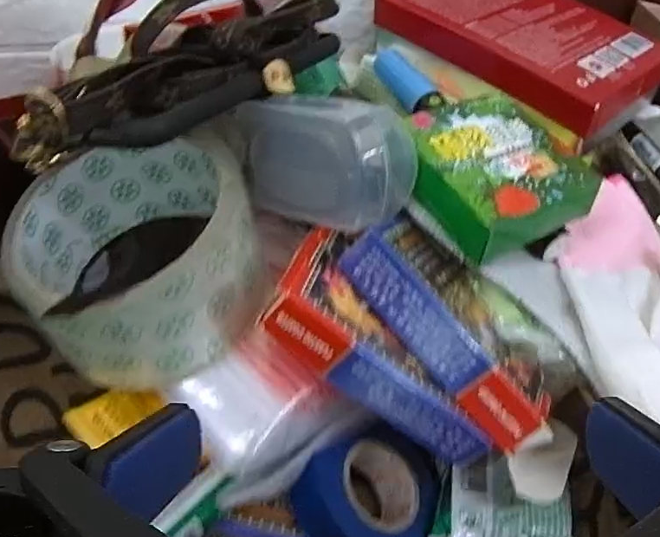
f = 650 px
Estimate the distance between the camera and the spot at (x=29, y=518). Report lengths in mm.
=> 84 millimetres.
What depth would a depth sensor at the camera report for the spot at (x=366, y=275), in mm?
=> 218 millimetres.
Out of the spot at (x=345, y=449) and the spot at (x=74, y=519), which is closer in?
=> The spot at (x=74, y=519).
